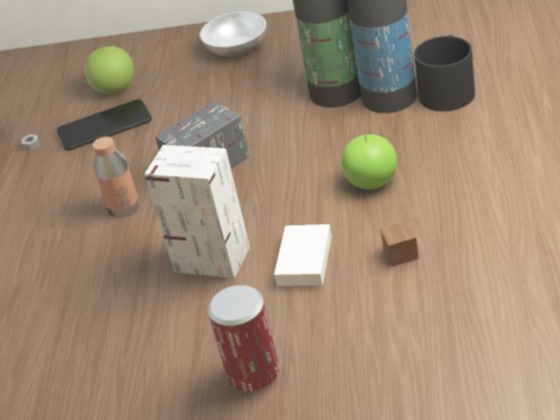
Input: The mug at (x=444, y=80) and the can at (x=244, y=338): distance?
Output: 2.0 feet
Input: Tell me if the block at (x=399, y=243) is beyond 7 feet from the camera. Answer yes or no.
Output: no
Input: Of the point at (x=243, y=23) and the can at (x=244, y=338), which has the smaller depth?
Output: the can at (x=244, y=338)
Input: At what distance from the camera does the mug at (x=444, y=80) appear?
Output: 5.6 feet
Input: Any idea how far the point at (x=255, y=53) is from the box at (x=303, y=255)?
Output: 1.9 feet
